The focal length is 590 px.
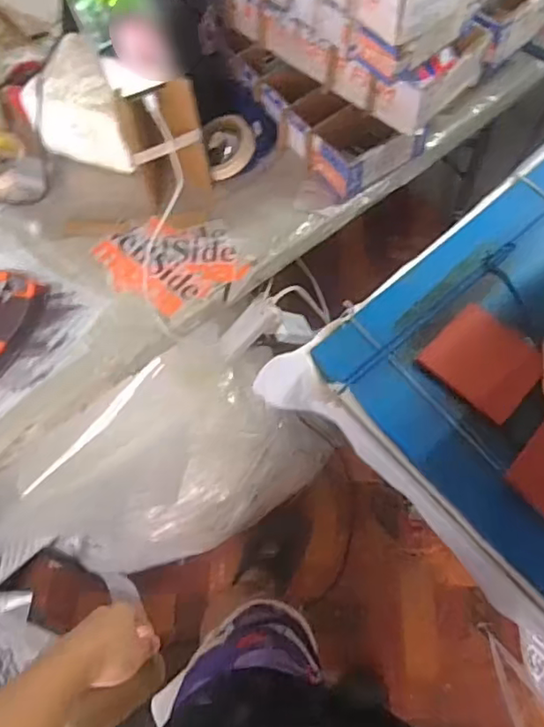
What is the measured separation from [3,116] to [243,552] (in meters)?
1.009

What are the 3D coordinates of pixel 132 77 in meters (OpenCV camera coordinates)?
(-0.162, -0.336, 0.686)

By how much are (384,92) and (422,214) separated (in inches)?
36.38

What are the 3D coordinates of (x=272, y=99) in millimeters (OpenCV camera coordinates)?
(2, -384, 837)

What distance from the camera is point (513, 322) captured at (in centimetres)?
53.7

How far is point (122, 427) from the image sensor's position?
3.257 ft

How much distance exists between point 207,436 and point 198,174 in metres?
0.406

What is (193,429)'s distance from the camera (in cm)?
95.4

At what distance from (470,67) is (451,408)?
20.61 inches

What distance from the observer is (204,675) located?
2.000 ft

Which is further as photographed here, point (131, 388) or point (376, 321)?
point (131, 388)

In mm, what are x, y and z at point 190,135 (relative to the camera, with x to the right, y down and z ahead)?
(-103, -291, 744)

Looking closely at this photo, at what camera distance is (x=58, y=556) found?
56.30 inches

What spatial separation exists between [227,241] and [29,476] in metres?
0.482

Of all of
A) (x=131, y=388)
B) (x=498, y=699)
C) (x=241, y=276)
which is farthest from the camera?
(x=498, y=699)

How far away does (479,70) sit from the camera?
2.642 ft

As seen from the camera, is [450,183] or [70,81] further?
[450,183]

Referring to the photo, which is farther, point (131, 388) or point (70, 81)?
point (131, 388)

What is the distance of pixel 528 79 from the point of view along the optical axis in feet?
3.109

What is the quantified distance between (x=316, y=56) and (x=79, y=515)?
28.88 inches

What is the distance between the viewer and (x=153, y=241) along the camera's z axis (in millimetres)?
832

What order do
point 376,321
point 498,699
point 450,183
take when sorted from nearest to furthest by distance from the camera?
point 376,321 < point 498,699 < point 450,183

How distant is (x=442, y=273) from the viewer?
571 millimetres
